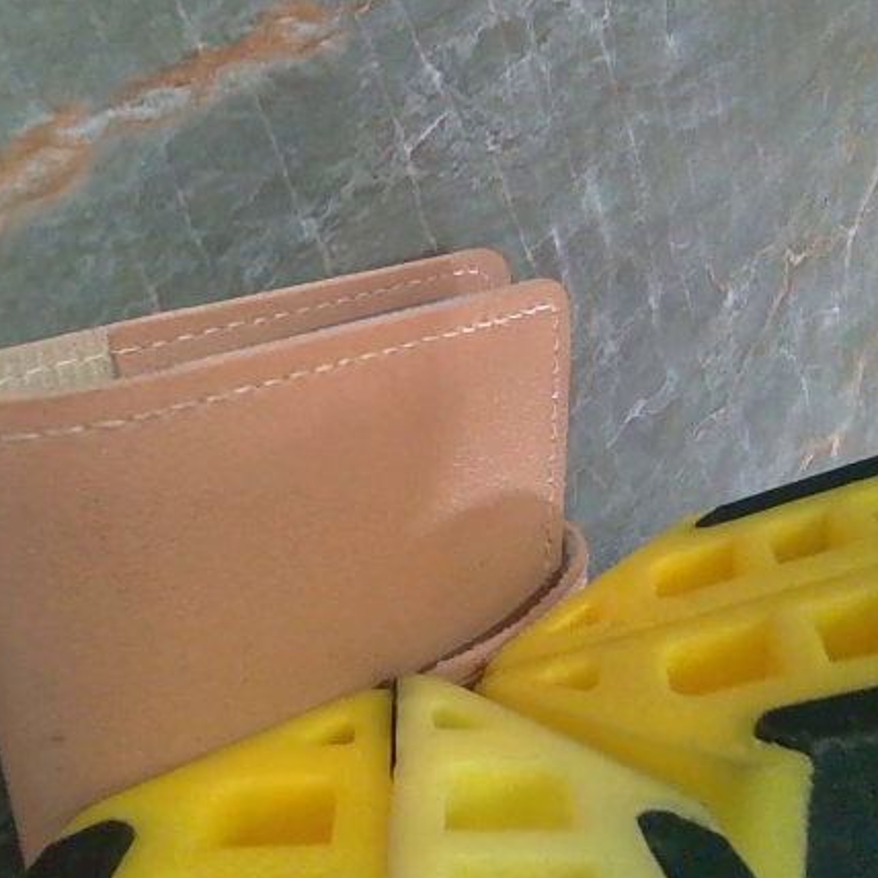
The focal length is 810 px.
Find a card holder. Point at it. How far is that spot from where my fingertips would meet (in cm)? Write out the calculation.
Where the fingertips would meet: pixel (404, 723), depth: about 9.4 cm
Card holder: pixel (236, 513), depth: about 7.2 cm
Ahead = object depth - fingertip depth = 7.2 - 9.4 = -2.2 cm
Right of the fingertips: about -1.5 cm
Down from the fingertips: about -2.7 cm
Total distance = sqrt(ahead^2 + right^2 + down^2) = sqrt((-2.2)^2 + (-1.5)^2 + (-2.7)^2) = 3.8 cm
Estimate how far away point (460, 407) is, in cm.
9.0
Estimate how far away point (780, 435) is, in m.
0.219
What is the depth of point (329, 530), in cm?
8.0
